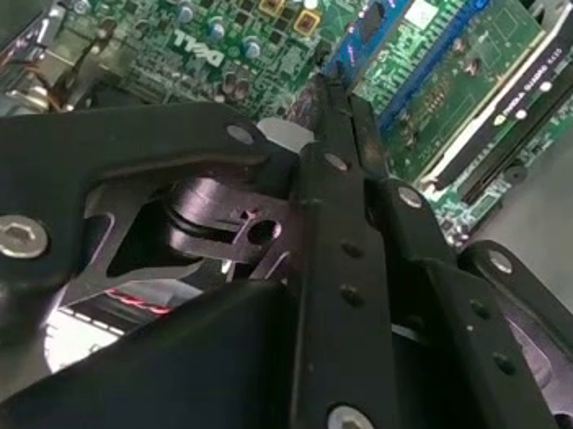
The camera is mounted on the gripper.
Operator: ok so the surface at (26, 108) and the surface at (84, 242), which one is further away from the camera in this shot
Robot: The surface at (26, 108) is further away.
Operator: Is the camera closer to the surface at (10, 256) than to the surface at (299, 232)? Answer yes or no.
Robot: Yes.
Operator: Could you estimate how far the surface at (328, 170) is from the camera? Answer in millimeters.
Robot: It's roughly 116 millimetres from the lens.
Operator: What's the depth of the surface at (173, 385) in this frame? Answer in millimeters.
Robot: About 71 millimetres.
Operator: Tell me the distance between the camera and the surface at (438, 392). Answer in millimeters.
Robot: I'd say 87 millimetres.
